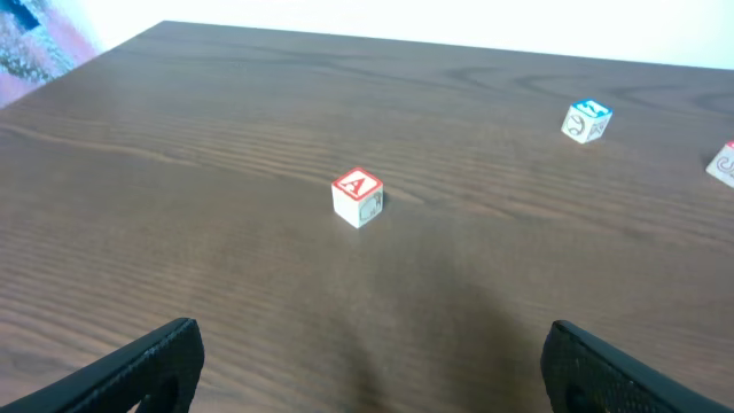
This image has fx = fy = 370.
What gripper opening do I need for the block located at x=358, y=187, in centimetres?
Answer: 4.2 centimetres
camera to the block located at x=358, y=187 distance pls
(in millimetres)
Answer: 288 millimetres
